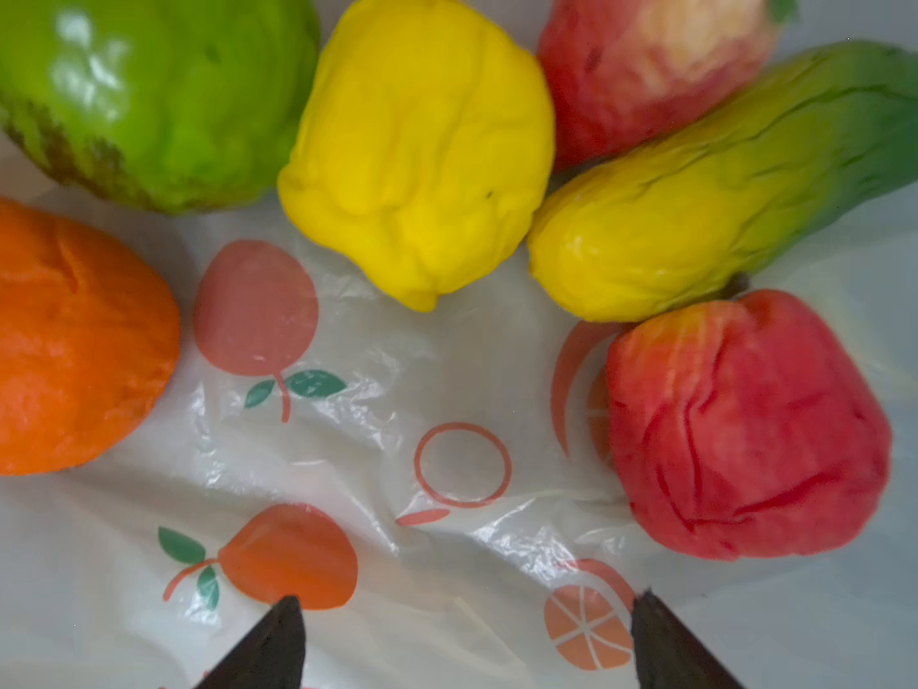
What is the distance that the fingertips are from the yellow fruit at pixel (412, 182)?
A: 42 millimeters
B: 20 millimeters
C: 90 millimeters
C
What side-to-side motion aligns the claw with the orange fruit at pixel (23, 321)?
A: 106 millimeters to the left
B: 106 millimeters to the right
A
Robot self-check: advance 20 millimeters in gripper direction; still short of the orange fruit at pixel (23, 321)?
A: No
B: Yes
B
Must the end effector translate rightward to align with the red fruit at pixel (748, 419)?
A: No
B: Yes
B
Measured only along the gripper's pointing direction, how far away from the fingertips is the red fruit at pixel (748, 419)?
25 millimeters
